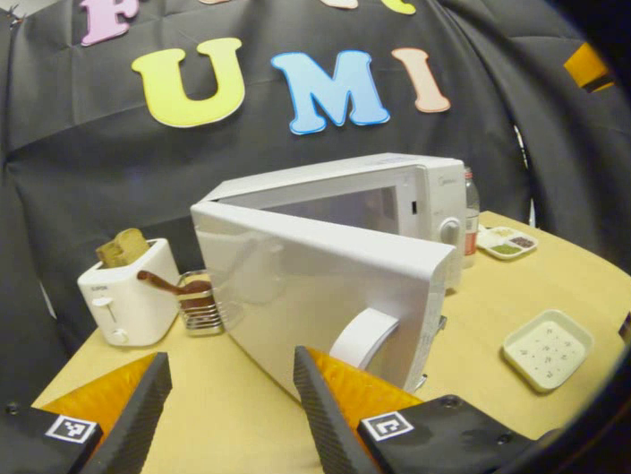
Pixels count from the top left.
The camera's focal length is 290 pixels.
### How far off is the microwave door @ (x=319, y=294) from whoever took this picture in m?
About 0.208 meters.

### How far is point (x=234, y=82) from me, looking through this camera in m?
It's about 0.746 meters away.

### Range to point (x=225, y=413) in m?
0.309 meters, roughly.

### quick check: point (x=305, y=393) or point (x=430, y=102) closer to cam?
I'd say point (x=305, y=393).

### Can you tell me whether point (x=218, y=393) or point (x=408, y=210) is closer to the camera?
It looks like point (x=218, y=393) is nearer.

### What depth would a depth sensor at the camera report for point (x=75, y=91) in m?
0.560 meters.

